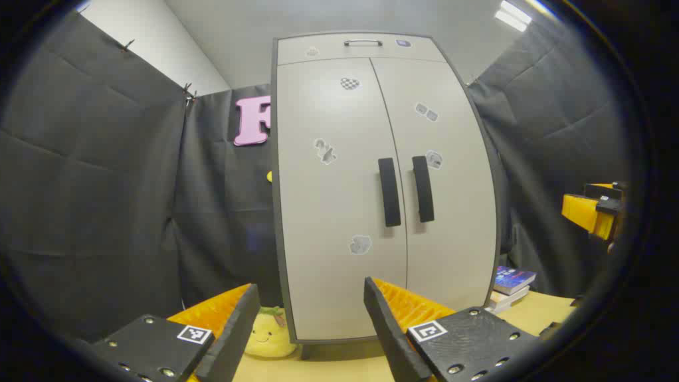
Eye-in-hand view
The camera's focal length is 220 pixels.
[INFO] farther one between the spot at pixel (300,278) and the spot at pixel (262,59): the spot at pixel (262,59)
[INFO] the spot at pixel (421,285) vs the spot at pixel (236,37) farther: the spot at pixel (236,37)
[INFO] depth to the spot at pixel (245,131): 108.9cm
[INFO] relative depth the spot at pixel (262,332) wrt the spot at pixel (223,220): -49.9cm
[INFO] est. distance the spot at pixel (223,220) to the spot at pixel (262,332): 70.7cm
